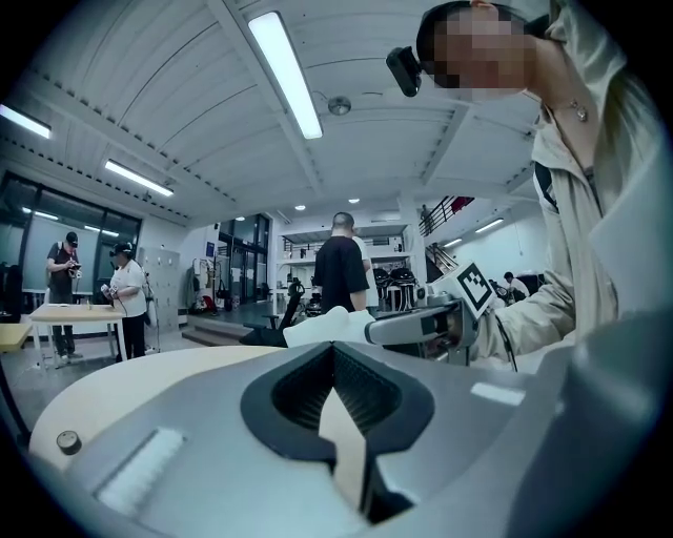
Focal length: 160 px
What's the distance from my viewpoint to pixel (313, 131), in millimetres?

approx. 1280 millimetres

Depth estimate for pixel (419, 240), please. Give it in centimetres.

approx. 222.5 centimetres

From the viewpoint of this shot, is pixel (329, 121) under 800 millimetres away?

no

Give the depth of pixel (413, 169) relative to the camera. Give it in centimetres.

approx. 229.0 centimetres

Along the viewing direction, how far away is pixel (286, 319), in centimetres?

approx. 163.9 centimetres

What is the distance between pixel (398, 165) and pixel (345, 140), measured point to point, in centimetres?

approx. 100.1 centimetres

